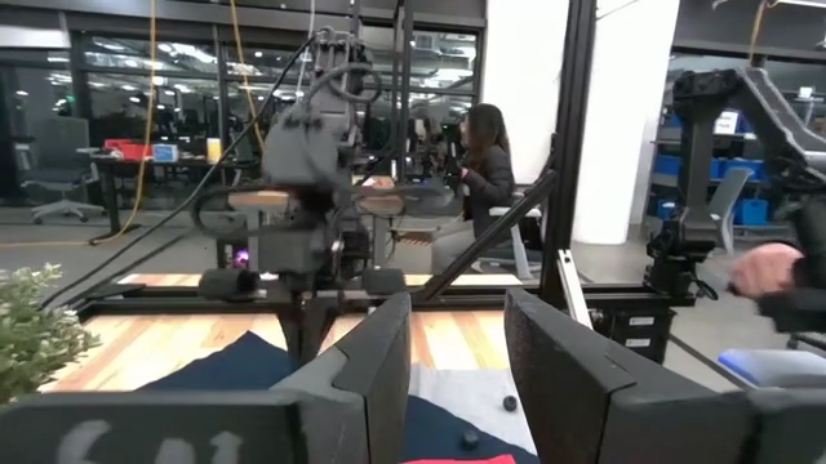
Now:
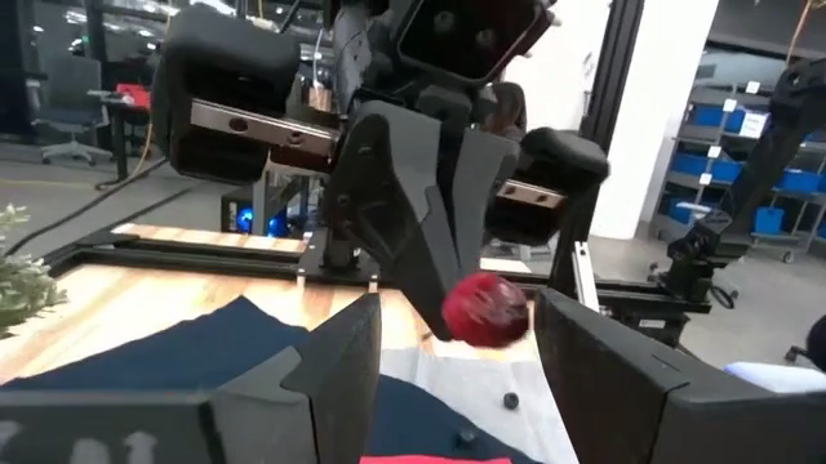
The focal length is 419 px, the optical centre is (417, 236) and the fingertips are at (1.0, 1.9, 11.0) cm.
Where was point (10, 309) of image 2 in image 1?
[55, 355]
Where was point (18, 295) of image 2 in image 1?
[60, 342]
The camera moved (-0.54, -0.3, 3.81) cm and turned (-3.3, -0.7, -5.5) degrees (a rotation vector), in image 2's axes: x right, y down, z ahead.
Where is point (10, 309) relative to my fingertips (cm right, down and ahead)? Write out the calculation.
In image 1: (55, 355)
Lens distortion: small
With the camera's turn undone = (55, 355) rotated by (3.3, 0.7, 5.5) degrees = (60, 294)
Parallax in x = 60 - 10 = 50 px
Pixels from centre = 60 - 417 = -357 px
Depth = (focal length * move right - pixels from centre * move ahead) / parallax = (419 * (-0.54) - (-357) * 3.81) / 50 = (-226.26 - (-1360.17)) / 50 = 1133.91 / 50 = 22.7 cm
Right of the camera: about -22.3 cm
Down from the camera: about 4.0 cm
Offset = (right, down, depth) - fingertips = (-22.3, 4.0, 22.7) - (1.0, 1.9, 11.0) = (-23.3, 2.1, 11.7) cm
If I closed now, would that point be between the fingertips? no
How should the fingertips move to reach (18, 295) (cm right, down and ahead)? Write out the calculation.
In image 1: (60, 342)
Lens distortion: small
With the camera's turn undone = (60, 342) rotated by (3.3, 0.7, 5.5) degrees = (65, 282)
Parallax in x = 65 - 18 = 47 px
Pixels from centre = 65 - 417 = -352 px
Depth = (focal length * move right - pixels from centre * move ahead) / parallax = (419 * (-0.54) - (-352) * 3.81) / 47 = (-226.26 - (-1341.12)) / 47 = 1114.86 / 47 = 23.7 cm
Right of the camera: about -22.9 cm
Down from the camera: about 3.4 cm
Offset = (right, down, depth) - fingertips = (-22.9, 3.4, 23.7) - (1.0, 1.9, 11.0) = (-23.9, 1.5, 12.7) cm
If I closed now, would that point be between the fingertips? no
